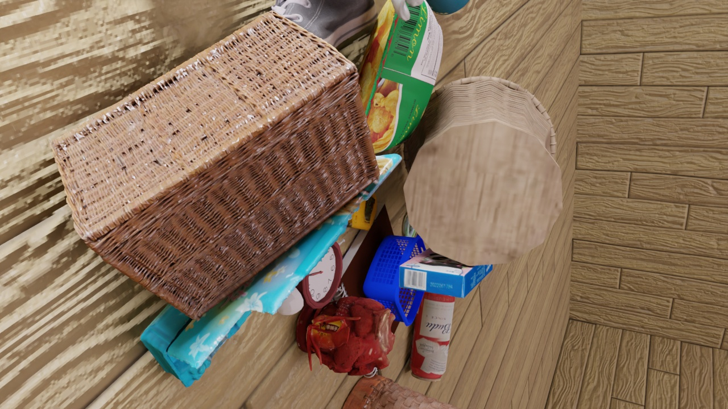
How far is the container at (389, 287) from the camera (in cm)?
74.5
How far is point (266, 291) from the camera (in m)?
0.406
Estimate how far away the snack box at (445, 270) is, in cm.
71.6
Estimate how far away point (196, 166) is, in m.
0.316
